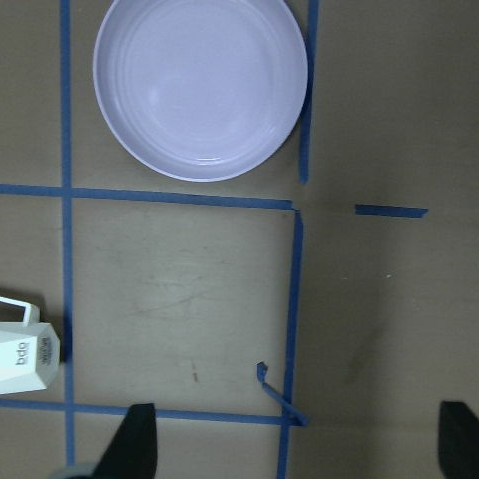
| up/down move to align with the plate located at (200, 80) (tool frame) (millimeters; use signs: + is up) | 183 |
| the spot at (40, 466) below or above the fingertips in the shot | below |
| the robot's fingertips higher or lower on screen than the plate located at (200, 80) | lower |
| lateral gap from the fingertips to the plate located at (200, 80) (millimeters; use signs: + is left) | 75 |
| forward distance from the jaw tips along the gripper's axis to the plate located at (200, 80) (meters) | 0.309 |
